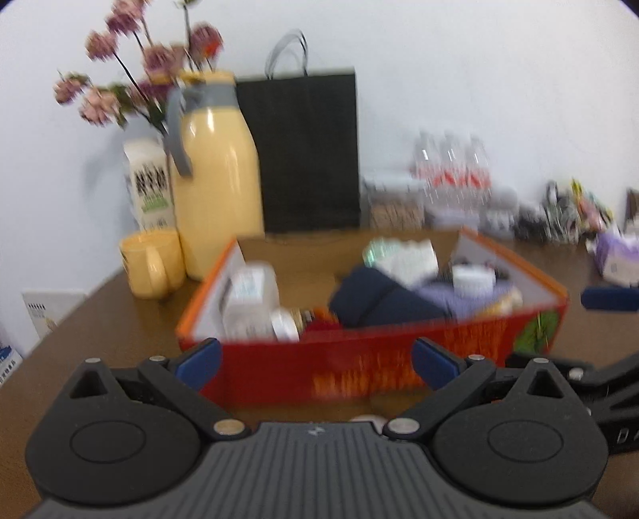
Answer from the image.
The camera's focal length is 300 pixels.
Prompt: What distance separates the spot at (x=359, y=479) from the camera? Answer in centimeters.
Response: The camera is 4.4 centimeters from the spot at (x=359, y=479).

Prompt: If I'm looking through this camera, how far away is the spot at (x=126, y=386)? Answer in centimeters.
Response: The depth is 7.8 centimeters.

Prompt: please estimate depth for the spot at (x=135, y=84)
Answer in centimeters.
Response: Roughly 42.3 centimeters from the viewpoint.

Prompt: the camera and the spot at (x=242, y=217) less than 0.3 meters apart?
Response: nope

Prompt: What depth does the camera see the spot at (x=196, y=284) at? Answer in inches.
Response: 16.6 inches.

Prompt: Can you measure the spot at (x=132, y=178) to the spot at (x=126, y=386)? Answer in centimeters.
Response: ~48.0 centimeters

